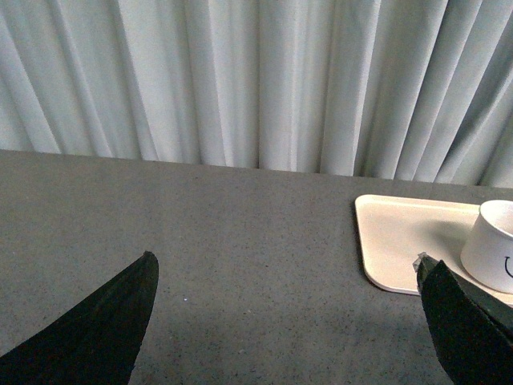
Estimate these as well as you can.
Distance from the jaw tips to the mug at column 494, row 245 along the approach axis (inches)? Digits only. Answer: 8.9
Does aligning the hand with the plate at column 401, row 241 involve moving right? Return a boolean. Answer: true
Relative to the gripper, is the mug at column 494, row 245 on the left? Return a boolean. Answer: false
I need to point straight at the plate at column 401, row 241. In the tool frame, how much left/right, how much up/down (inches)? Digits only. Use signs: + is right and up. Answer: [8.5, -9.3]
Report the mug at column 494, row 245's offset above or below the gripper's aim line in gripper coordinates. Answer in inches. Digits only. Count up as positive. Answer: -6.8
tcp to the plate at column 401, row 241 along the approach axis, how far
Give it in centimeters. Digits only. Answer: 31.5
